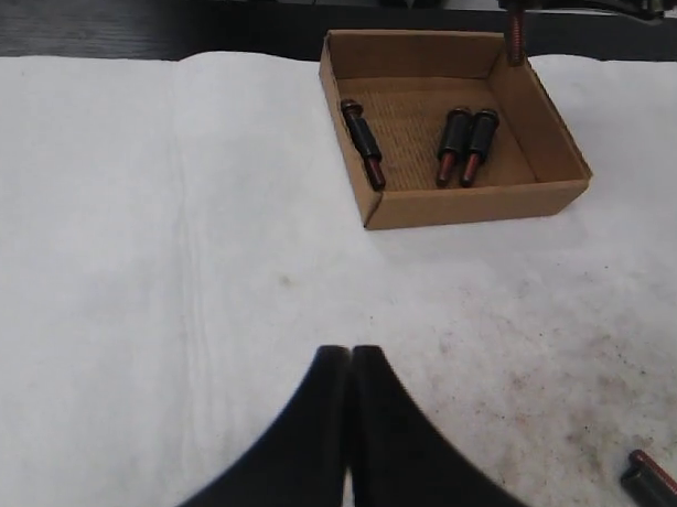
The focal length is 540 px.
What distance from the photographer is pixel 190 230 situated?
1.081ft

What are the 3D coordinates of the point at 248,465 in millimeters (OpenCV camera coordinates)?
(-12, 28, 73)

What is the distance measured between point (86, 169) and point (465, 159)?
0.259 metres

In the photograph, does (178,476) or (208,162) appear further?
(208,162)

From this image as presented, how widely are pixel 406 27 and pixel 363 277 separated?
0.264 m

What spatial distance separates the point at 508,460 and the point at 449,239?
0.457 feet

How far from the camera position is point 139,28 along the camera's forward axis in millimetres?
411

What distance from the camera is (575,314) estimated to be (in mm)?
358

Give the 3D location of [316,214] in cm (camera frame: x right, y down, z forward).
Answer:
(-1.4, -2.6, 35.5)

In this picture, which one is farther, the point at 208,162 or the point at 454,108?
the point at 454,108

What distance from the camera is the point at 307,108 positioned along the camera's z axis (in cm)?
40.1

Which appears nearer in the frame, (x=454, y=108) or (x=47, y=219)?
(x=47, y=219)

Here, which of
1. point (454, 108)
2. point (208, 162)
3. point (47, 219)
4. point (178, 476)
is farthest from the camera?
point (454, 108)

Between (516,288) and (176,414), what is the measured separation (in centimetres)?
22.1

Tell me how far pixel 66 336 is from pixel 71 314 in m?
0.012

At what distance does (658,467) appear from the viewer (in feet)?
1.001

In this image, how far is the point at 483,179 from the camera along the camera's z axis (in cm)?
40.2

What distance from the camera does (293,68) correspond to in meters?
0.419

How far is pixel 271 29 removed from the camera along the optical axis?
442 mm

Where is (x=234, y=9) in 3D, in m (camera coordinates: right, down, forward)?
(-0.086, -0.202, 0.445)

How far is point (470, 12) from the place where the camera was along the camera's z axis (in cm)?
51.2

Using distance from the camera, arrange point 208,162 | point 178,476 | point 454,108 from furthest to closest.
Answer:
point 454,108
point 208,162
point 178,476

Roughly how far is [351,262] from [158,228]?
0.389 ft
